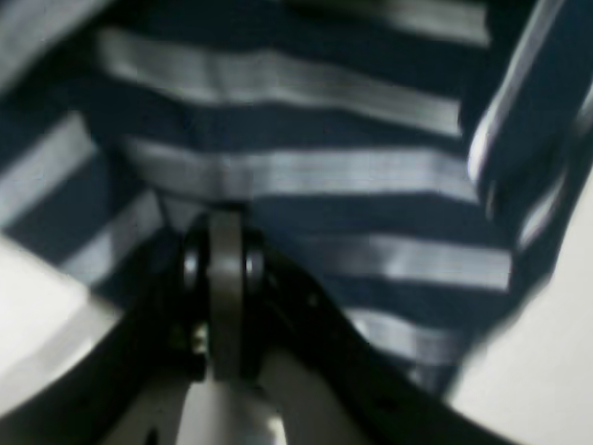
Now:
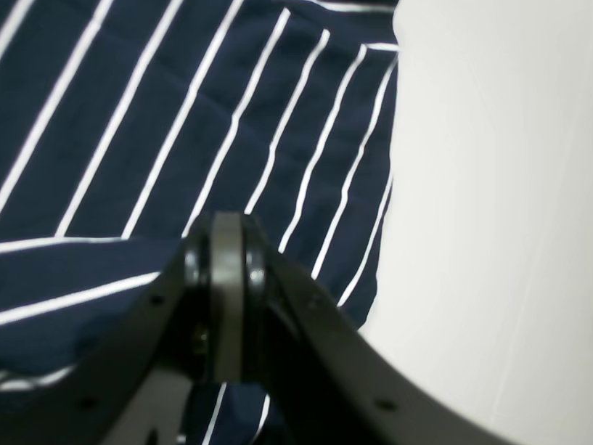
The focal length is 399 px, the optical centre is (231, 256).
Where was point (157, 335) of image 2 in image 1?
on the gripper
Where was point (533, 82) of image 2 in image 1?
out of view
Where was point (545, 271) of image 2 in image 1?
out of view
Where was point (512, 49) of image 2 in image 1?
out of view
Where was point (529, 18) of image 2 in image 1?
out of view
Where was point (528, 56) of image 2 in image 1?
out of view
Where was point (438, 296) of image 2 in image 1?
out of view
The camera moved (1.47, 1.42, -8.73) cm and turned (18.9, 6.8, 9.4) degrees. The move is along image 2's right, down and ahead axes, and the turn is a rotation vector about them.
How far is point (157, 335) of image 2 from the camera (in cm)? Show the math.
Same point in image 1: it moves with the camera, so can't triangulate
Depth by eye ≈ 7.3 cm
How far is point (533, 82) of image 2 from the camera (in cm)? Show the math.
Same point in image 1: out of view, so can't triangulate
Depth by eye ≈ 32.5 cm
